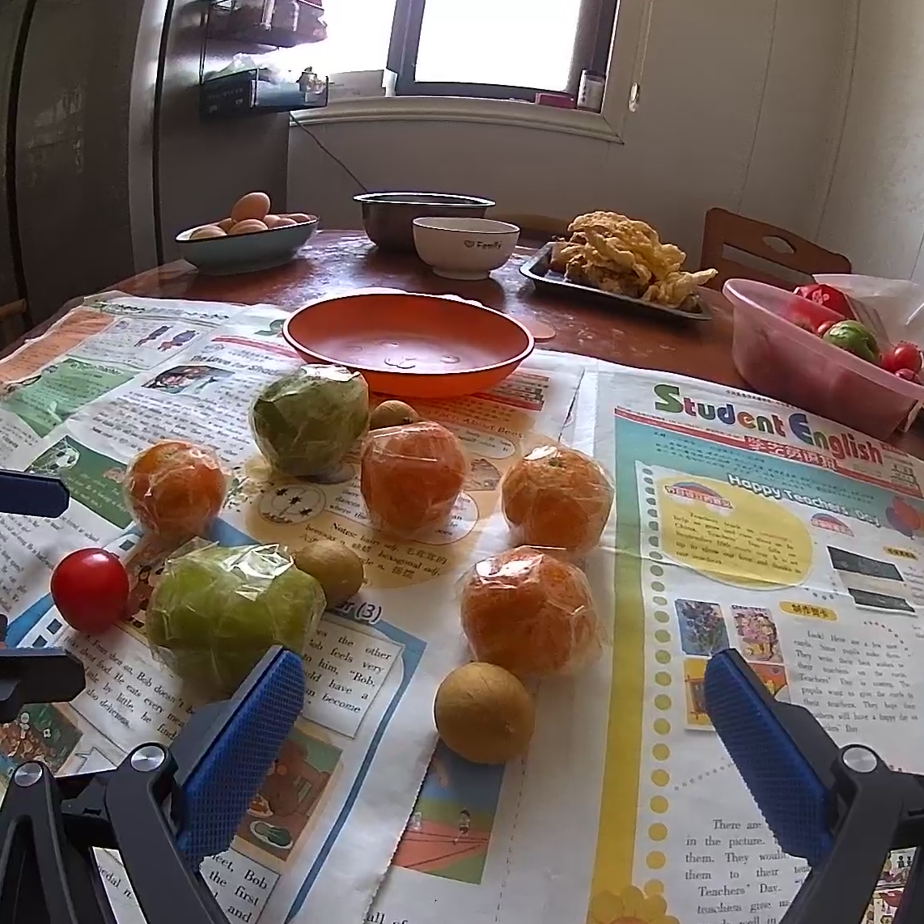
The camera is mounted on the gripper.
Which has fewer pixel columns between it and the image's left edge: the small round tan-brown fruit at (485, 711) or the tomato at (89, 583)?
the tomato
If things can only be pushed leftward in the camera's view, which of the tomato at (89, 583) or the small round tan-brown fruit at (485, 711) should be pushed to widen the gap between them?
the tomato
